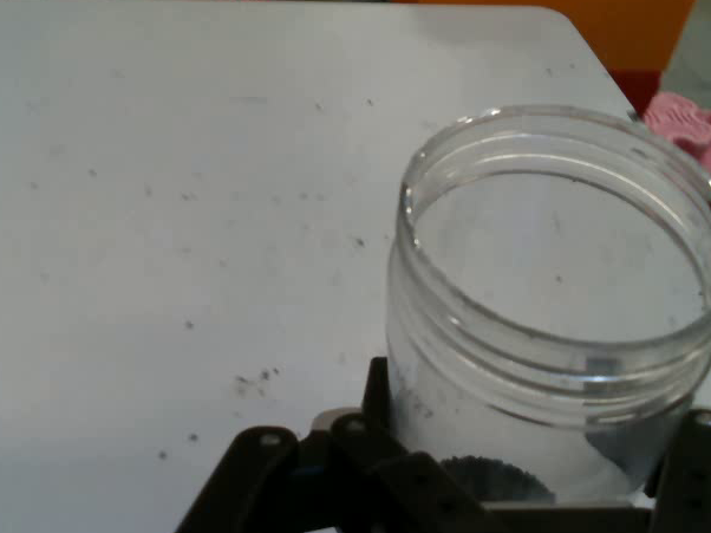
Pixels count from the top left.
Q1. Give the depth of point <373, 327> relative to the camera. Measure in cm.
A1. About 39 cm.

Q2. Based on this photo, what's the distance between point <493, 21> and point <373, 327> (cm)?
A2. About 40 cm.

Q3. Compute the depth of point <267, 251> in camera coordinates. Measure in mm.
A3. Estimated at 423 mm.

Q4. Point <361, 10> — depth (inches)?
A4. Estimated at 26 in.

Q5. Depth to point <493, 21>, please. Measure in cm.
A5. Maybe 67 cm.

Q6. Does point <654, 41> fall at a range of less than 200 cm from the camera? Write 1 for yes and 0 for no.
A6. 1

